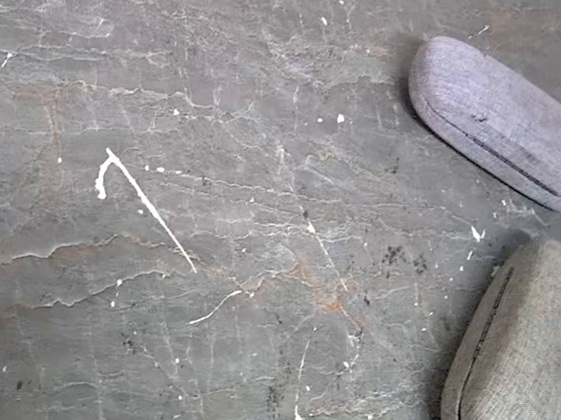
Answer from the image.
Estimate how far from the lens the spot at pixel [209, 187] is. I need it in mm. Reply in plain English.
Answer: Measured from the camera, the spot at pixel [209, 187] is 266 mm away.
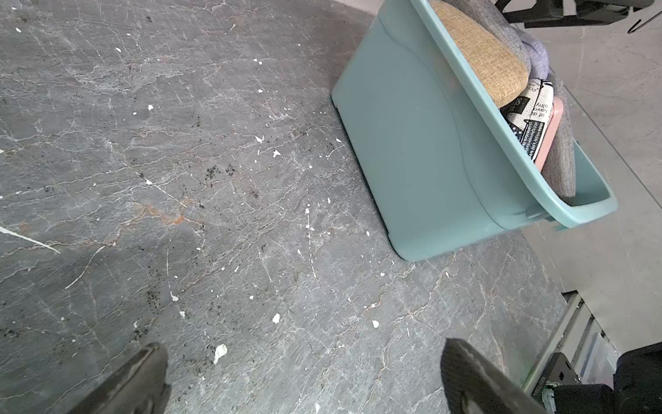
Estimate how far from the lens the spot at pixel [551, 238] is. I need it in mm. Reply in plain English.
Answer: Measured from the camera, the spot at pixel [551, 238] is 647 mm away.
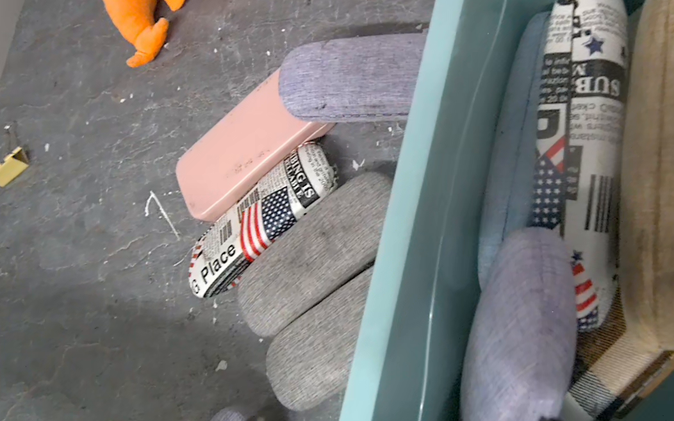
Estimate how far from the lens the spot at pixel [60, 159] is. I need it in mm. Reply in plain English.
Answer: Measured from the camera, the spot at pixel [60, 159] is 587 mm away.
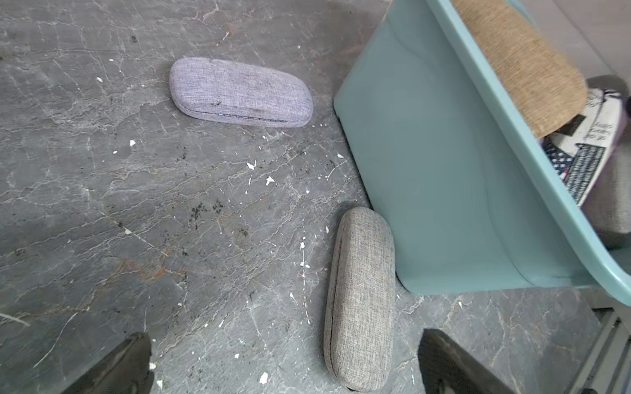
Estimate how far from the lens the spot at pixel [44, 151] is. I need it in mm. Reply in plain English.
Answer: Measured from the camera, the spot at pixel [44, 151] is 197 mm away.
